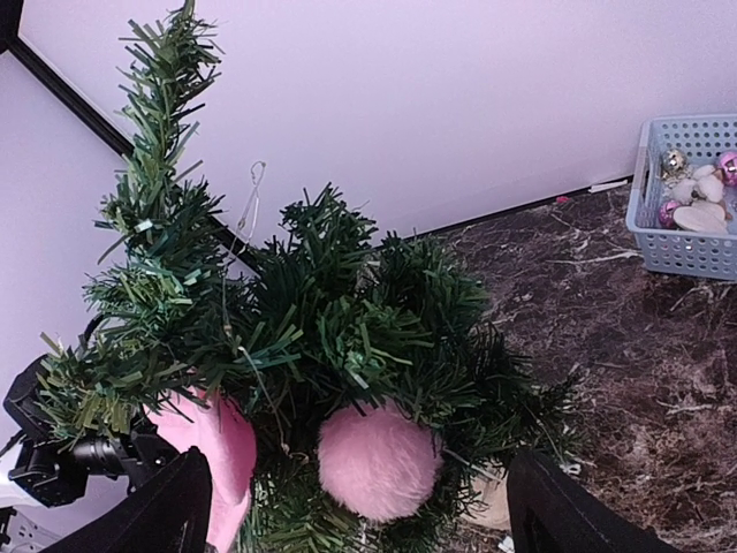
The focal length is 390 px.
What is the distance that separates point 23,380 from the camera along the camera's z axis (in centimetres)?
23.5

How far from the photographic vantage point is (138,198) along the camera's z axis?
0.112m

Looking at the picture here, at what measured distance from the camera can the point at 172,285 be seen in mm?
114

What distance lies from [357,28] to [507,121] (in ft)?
0.817

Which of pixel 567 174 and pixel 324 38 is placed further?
pixel 567 174

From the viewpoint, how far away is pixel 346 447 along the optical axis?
146 millimetres

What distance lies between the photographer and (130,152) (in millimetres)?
785

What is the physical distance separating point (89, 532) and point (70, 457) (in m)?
0.322

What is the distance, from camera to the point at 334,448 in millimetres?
150

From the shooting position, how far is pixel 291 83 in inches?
22.38

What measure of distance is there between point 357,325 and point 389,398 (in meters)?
0.038

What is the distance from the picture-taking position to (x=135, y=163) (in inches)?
4.73

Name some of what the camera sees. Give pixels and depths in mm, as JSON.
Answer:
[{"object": "blue basket", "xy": [691, 229], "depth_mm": 309}]

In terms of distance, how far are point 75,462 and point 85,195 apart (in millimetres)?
651

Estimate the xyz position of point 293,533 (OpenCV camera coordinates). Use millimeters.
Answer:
(-29, 113, 147)

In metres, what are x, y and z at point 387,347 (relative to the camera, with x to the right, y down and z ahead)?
(0.010, 0.024, 0.133)

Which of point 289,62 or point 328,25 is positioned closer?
point 328,25

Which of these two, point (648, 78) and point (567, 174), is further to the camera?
point (567, 174)
